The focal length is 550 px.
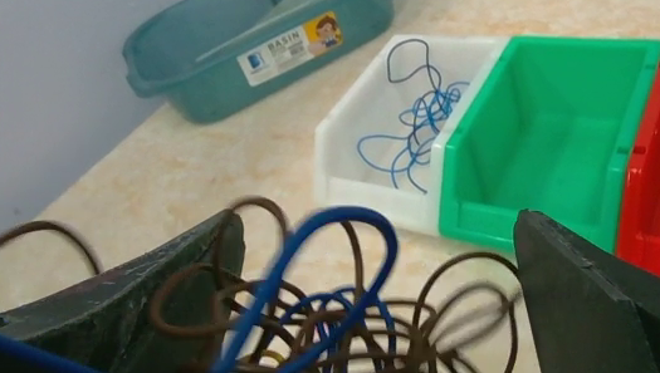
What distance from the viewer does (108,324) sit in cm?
8.4

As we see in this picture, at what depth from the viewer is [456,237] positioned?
382mm

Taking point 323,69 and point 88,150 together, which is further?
point 88,150

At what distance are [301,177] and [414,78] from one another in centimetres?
14.8

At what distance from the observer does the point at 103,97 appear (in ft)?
2.502

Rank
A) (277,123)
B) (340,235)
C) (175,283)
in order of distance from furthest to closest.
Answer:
(277,123) > (340,235) > (175,283)

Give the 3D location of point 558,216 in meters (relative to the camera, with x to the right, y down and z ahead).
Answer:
(0.172, 0.023, 0.393)

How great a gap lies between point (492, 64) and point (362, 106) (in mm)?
118

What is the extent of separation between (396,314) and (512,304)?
8.2cm

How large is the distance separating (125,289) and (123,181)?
24.00 inches

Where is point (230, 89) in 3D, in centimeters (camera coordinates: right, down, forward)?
(-11.5, -11.5, 65.2)

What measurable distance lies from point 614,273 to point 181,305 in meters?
0.080

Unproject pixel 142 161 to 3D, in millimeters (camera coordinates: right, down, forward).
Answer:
(-222, -32, 683)

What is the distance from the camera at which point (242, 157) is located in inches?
24.00

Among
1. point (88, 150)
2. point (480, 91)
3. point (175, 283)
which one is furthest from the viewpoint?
point (88, 150)

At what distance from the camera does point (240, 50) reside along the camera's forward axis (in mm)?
621

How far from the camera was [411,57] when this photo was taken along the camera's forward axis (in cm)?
50.1

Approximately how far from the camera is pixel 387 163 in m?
0.489

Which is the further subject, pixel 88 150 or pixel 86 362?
pixel 88 150

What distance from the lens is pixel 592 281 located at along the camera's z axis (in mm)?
90

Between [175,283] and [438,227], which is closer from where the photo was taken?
[175,283]

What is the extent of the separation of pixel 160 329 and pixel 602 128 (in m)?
0.429

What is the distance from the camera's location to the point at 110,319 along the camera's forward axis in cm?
8.5
